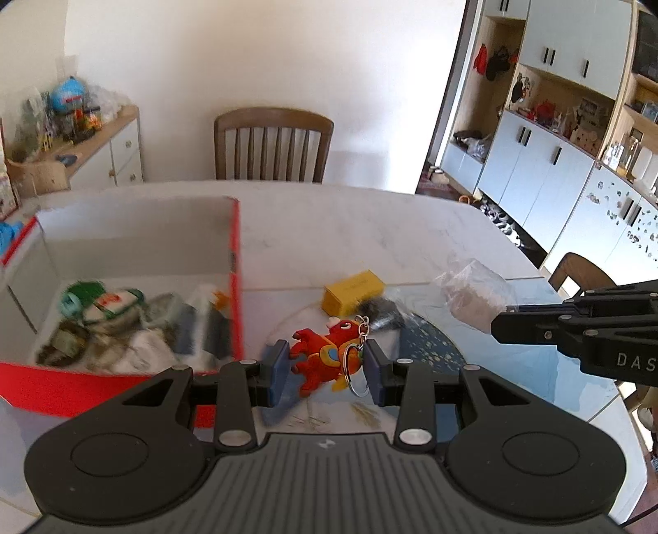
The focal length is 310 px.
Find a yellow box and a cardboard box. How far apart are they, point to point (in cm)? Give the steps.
Yellow box: at (344, 295), depth ≈ 35.1 cm
Cardboard box: at (151, 245), depth ≈ 33.3 cm
Offset in the image plane ≈ 24.1 cm
Depth offset = 35.1 − 33.3 = 1.8 cm
Distance = √(offset in the image plane² + depth offset²) = √(24.1² + 1.8²) = 24.2 cm
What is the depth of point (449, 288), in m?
0.17
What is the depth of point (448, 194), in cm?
275.8
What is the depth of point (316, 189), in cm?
60.7
